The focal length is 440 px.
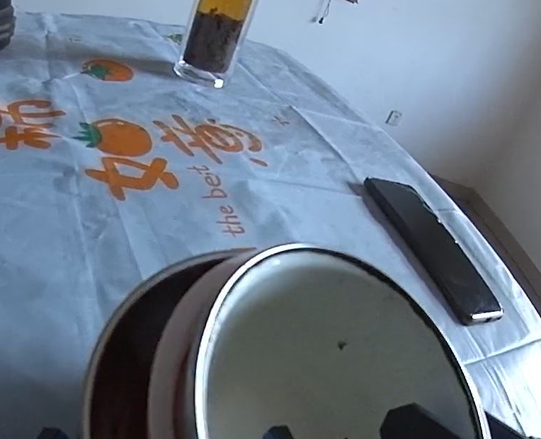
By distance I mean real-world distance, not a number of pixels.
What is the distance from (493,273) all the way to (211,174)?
11.84 inches

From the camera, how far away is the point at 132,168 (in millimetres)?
274

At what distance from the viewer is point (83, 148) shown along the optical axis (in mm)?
272

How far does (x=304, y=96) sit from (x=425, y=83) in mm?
2197

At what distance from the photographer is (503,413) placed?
250mm

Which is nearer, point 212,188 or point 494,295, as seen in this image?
point 212,188

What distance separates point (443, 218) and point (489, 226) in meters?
3.172

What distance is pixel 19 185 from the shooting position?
22.0 cm

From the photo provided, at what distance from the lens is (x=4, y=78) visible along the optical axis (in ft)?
1.071

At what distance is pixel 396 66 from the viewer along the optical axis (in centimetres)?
229.2

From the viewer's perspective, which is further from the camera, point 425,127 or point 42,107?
point 425,127

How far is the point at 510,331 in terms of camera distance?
1.102ft

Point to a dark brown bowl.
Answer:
[122, 438]

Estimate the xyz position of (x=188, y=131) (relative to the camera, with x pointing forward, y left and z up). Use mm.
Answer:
(348, 64, 74)

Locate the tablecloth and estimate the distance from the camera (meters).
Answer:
(8, 240), 0.186 meters

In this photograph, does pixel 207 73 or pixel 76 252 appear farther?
pixel 207 73

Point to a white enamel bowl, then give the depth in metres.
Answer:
[327, 367], 0.145 metres

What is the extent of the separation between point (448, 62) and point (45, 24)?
2.472m

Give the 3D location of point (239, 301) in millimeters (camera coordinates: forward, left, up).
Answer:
(114, 8, -22)

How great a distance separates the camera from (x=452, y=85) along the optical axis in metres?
2.531
